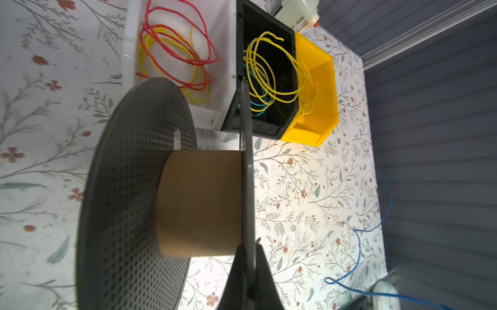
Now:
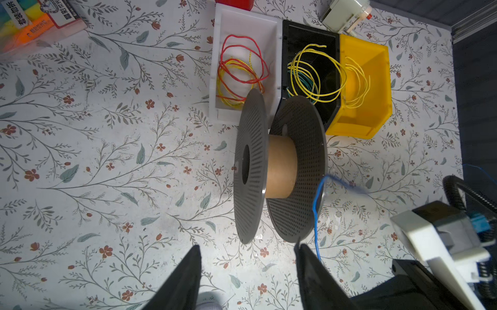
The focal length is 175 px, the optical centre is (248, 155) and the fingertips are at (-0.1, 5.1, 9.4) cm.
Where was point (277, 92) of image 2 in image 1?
[231, 82]
